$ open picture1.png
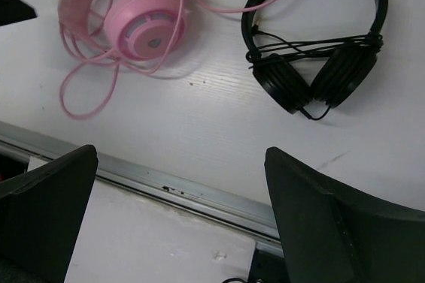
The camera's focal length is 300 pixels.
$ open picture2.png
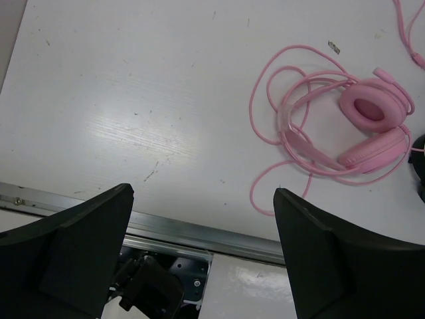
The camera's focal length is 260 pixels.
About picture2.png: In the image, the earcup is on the right.
